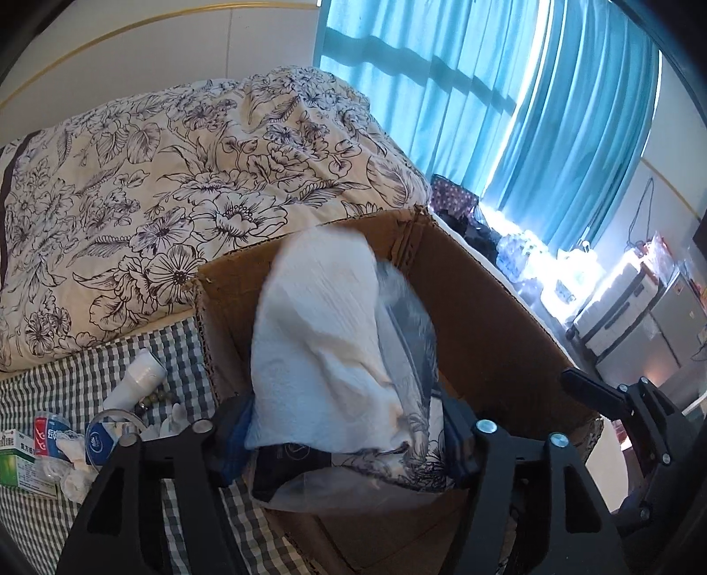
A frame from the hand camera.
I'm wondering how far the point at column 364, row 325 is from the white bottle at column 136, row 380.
28.5 cm.

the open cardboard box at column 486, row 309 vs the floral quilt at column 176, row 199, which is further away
The floral quilt.

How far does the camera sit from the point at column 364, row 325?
10.2 cm.

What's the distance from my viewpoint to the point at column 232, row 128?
37.2 cm.

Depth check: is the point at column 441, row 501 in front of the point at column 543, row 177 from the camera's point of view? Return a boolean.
True

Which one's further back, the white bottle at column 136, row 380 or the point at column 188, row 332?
The point at column 188, row 332.

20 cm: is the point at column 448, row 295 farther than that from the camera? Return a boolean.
True

